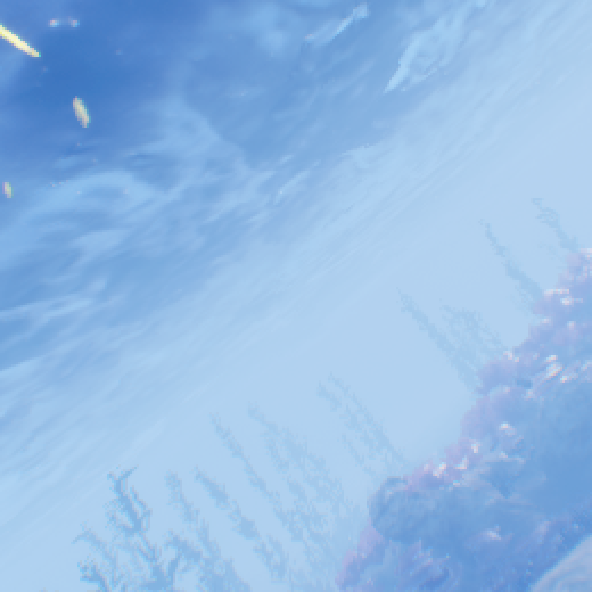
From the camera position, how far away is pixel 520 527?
16.9 meters

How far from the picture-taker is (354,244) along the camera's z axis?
47.3 metres

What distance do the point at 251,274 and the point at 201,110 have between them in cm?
1861

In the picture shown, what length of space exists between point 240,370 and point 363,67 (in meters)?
48.2

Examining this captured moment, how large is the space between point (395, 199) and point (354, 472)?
29.2 meters

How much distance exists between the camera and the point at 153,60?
12.6 metres

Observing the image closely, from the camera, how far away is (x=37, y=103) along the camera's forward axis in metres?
11.7

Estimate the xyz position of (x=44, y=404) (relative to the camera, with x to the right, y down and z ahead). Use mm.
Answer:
(-9437, 3803, 29515)

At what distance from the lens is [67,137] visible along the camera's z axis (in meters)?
13.2

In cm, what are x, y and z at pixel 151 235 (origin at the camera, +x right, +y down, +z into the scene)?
(-395, -185, 2062)

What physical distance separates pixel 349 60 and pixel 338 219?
1804 centimetres

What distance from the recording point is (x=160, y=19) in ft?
38.3

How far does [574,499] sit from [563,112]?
5463 cm

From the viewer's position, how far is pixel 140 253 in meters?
21.3

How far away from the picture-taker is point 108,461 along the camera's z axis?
5827cm

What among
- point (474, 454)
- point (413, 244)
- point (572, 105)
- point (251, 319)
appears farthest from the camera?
point (413, 244)

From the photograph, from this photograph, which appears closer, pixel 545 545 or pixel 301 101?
pixel 545 545

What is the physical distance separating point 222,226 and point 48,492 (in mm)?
33876

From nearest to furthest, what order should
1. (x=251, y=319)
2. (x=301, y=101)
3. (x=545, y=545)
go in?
(x=545, y=545)
(x=301, y=101)
(x=251, y=319)

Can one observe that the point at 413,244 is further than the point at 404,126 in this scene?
Yes

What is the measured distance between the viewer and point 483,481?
18.5 m

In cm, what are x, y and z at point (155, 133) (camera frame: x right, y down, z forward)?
(-289, -352, 1522)

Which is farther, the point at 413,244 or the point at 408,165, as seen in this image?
the point at 413,244
